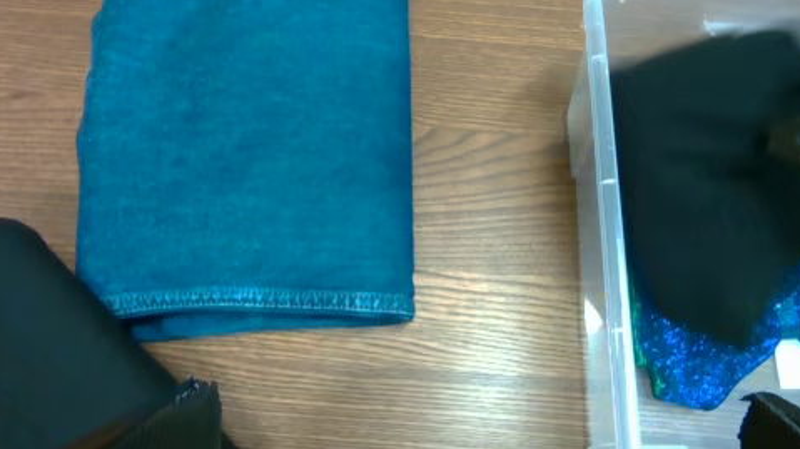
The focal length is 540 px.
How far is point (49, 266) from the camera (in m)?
0.33
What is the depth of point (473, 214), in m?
0.42
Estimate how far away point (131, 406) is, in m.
0.31
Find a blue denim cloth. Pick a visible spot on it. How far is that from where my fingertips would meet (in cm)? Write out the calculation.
Where the fingertips would meet: at (473, 412), depth ≈ 9.5 cm
Blue denim cloth: at (248, 141), depth ≈ 36.4 cm
Forward = object depth - fingertip depth = 36.4 - 9.5 = 26.9 cm
Right of the fingertips ≈ -15.4 cm
Down from the fingertips ≈ -8.7 cm
Distance = √(forward² + right² + down²) = √(26.9² + (-15.4)² + (-8.7)²) = 32.2 cm
